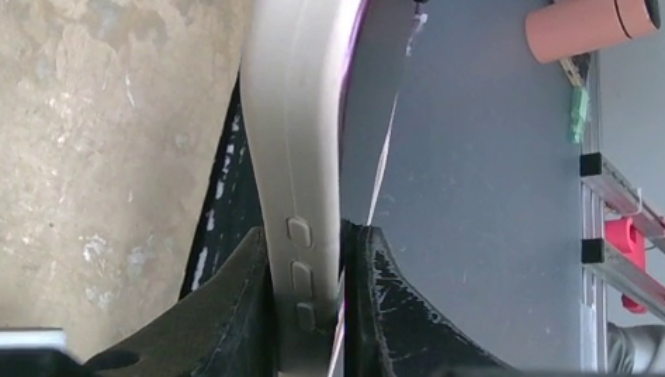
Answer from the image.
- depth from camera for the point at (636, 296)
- About 76.8 cm.
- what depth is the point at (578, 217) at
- About 73.6 cm.
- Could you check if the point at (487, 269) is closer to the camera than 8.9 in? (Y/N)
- N.
